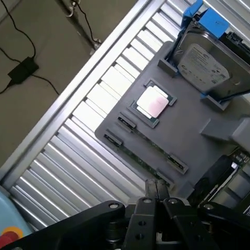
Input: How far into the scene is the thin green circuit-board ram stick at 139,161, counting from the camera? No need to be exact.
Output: Its depth is about 35 cm.
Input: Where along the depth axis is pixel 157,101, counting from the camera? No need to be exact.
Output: I'd say 33 cm.
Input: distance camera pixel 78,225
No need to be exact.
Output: Somewhere near 9 cm.
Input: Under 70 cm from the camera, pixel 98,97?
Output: yes
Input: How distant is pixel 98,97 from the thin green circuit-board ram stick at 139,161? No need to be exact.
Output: Straight line: 13 cm.
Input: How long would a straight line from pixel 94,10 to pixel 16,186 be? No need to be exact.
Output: approx 113 cm
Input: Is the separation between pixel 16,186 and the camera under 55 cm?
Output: yes
